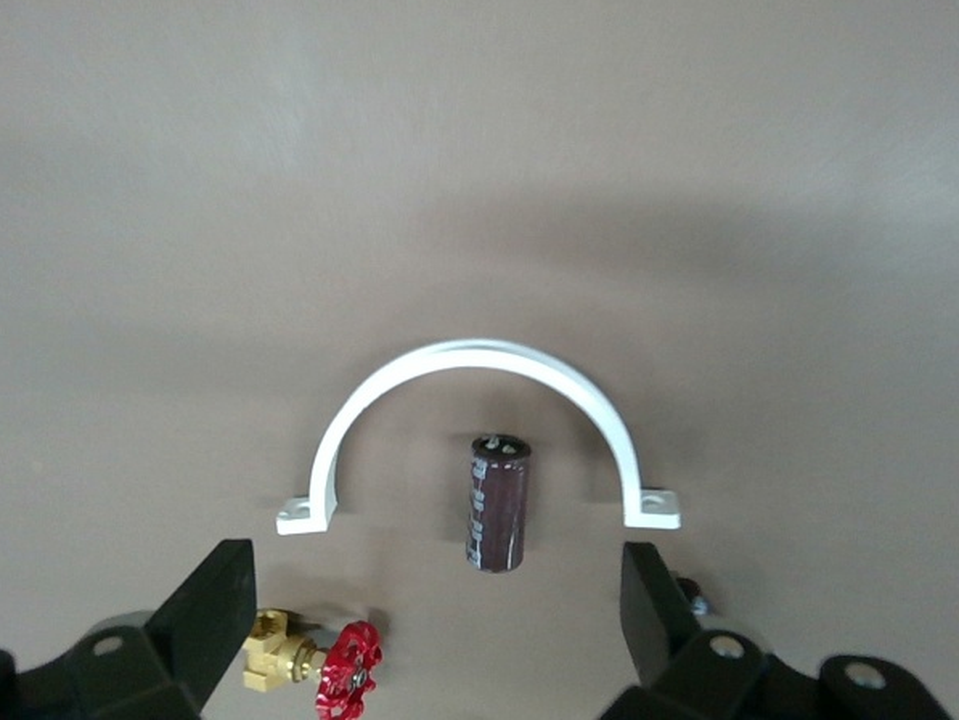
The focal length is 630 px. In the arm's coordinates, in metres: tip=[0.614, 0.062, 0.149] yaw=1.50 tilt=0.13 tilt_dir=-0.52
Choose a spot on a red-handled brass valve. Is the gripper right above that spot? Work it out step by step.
Red-handled brass valve: at (323, 662)
Spot straight below the gripper: (473, 402)
Error right in the picture ≈ -0.075 m
Error up in the picture ≈ -0.126 m
Picture right, in the arm's axes = (cos(yaw), sin(yaw)) = (cos(1.50), sin(1.50)) = (0.071, 0.997)
Picture up, in the arm's axes = (-sin(yaw), cos(yaw)) = (-0.997, 0.071)
Move = error right × picture right + error up × picture up = -0.075 × (0.071, 0.997) + (-0.126) × (-0.997, 0.071) = (0.120, -0.084) m
Goal = tip + move = (0.614, 0.062) + (0.120, -0.084) = (0.734, -0.022) m
Length of the move = √(0.120² + (-0.084)²) = 0.146 m
Lined up (within 0.02 m)? 0.146 ≥ 0.02, so no
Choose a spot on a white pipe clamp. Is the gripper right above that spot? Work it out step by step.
White pipe clamp: at (473, 359)
Spot straight below the gripper: (473, 402)
Error right in the picture ≈ 0.002 m
Error up in the picture ≈ 0.028 m
Picture right, in the arm's axes = (cos(yaw), sin(yaw)) = (cos(1.50), sin(1.50)) = (0.071, 0.997)
Picture up, in the arm's axes = (-sin(yaw), cos(yaw)) = (-0.997, 0.071)
Move = error right × picture right + error up × picture up = 0.002 × (0.071, 0.997) + 0.028 × (-0.997, 0.071) = (-0.028, 0.004) m
Goal = tip + move = (0.614, 0.062) + (-0.028, 0.004) = (0.586, 0.066) m
Length of the move = √((-0.028)² + 0.004²) = 0.028 m
Lined up (within 0.02 m)? 0.028 ≥ 0.02, so no
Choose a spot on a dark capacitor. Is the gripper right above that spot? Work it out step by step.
Dark capacitor: at (498, 500)
Spot straight below the gripper: (473, 402)
Error right in the picture ≈ 0.013 m
Error up in the picture ≈ -0.041 m
Picture right, in the arm's axes = (cos(yaw), sin(yaw)) = (cos(1.50), sin(1.50)) = (0.071, 0.997)
Picture up, in the arm's axes = (-sin(yaw), cos(yaw)) = (-0.997, 0.071)
Move = error right × picture right + error up × picture up = 0.013 × (0.071, 0.997) + (-0.041) × (-0.997, 0.071) = (0.042, 0.010) m
Goal = tip + move = (0.614, 0.062) + (0.042, 0.010) = (0.656, 0.072) m
Length of the move = √(0.042² + 0.010²) = 0.043 m
Lined up (within 0.02 m)? 0.043 ≥ 0.02, so no
